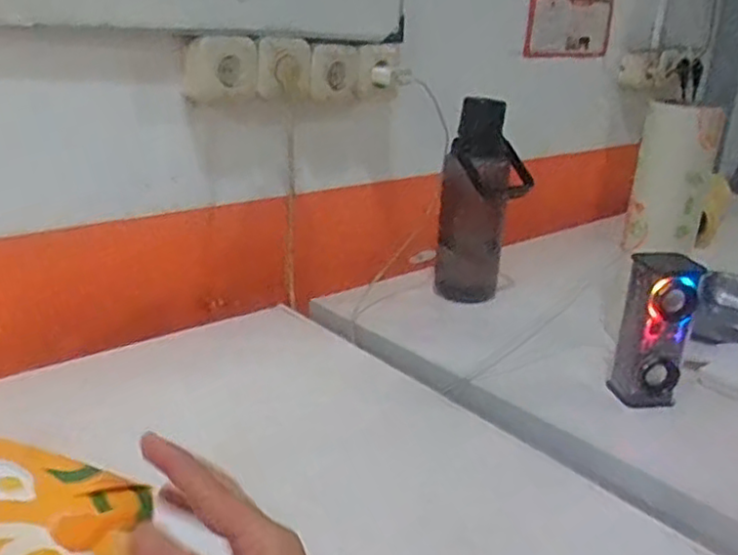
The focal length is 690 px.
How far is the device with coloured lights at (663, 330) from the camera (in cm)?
75.6
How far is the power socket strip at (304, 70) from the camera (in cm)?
89.0
